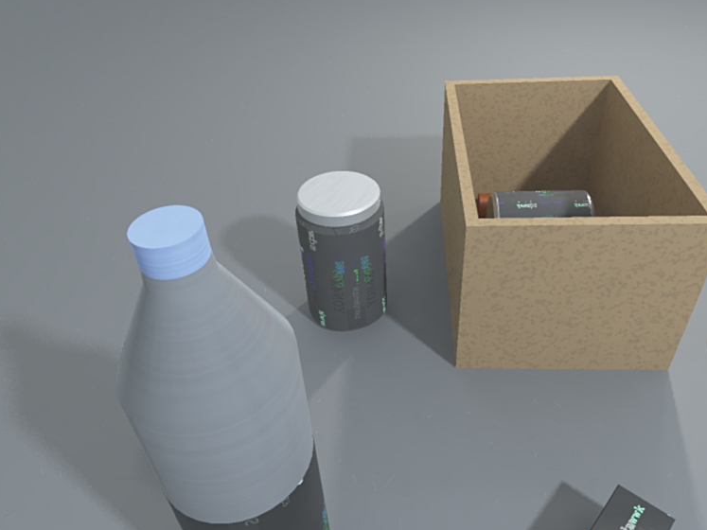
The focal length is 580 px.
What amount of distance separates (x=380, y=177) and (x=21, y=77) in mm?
928

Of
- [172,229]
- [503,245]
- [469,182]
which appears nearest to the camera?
[172,229]

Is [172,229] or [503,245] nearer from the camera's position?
[172,229]

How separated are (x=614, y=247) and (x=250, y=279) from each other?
1.328ft

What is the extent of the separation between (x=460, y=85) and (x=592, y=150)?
7.47 inches

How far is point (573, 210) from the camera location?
644mm

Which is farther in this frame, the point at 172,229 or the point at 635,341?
the point at 635,341

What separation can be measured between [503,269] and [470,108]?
0.951 feet

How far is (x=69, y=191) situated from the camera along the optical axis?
0.88 meters

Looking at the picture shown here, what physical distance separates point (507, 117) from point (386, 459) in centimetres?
43.6

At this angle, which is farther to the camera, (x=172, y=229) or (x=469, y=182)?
(x=469, y=182)

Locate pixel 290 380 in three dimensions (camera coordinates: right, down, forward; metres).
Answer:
(-0.030, 0.055, 0.275)

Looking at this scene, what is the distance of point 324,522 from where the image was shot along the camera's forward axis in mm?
374

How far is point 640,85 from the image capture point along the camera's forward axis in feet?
3.48

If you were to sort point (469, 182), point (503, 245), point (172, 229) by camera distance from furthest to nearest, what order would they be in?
point (469, 182)
point (503, 245)
point (172, 229)

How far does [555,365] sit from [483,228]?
18.2cm

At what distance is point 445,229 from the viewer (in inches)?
27.80

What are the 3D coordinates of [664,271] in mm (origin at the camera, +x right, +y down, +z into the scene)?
(257, 5, 480)

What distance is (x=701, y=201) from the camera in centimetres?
47.2

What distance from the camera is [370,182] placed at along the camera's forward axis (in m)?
0.56

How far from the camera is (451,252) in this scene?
1.996ft

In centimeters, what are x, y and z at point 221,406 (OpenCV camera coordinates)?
(-5.7, 6.1, 25.2)

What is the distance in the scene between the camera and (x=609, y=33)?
1.28 m
